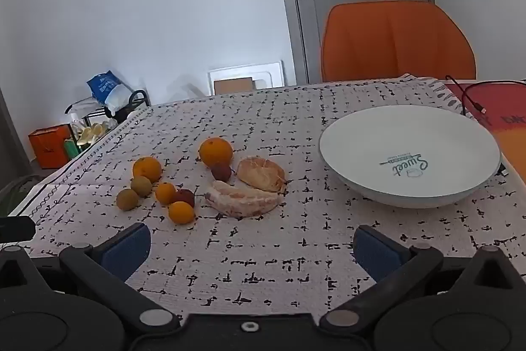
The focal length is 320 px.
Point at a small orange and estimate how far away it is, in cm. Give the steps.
Pixel: (216, 150)
Endpoints: (199, 153), (232, 150)
Apparent span = √((232 - 199)² + (153 - 150)²) = 33 px
Real span ≈ 4.3 cm
Depth = focal length · real span / apparent span = 320 · 4.3 / 33 = 41.7 cm
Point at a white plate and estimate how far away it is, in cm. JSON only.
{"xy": [402, 156], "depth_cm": 34.4}
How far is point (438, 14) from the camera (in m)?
0.764
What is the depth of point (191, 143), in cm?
48.4
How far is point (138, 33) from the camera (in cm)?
189.1
